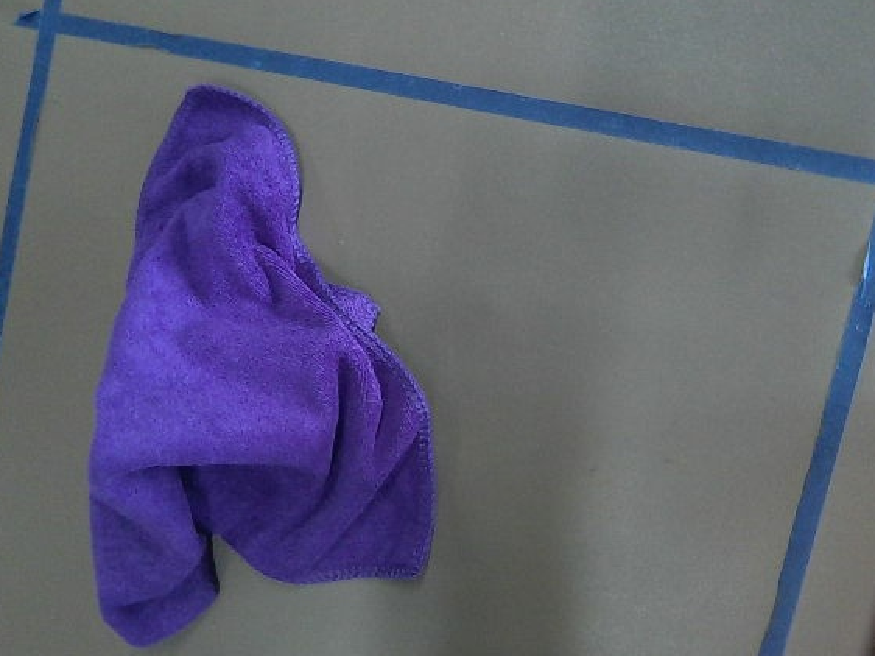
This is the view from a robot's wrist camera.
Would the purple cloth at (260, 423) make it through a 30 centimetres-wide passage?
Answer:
yes
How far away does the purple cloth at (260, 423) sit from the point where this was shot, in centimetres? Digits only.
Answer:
28.3
